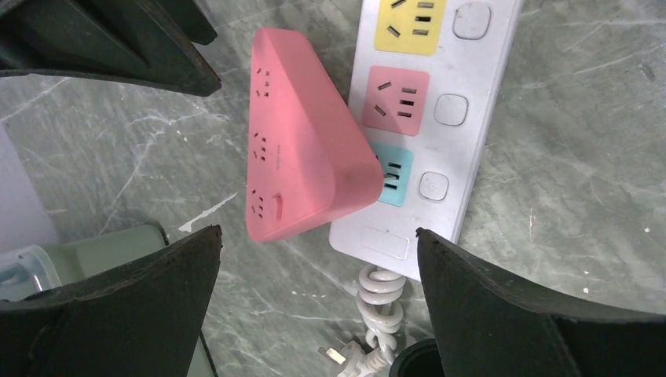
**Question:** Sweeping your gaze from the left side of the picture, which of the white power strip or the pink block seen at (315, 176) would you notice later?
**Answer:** the white power strip

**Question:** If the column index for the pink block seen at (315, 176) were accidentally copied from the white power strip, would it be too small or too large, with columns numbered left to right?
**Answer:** too large

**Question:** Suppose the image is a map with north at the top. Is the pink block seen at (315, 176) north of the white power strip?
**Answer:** no

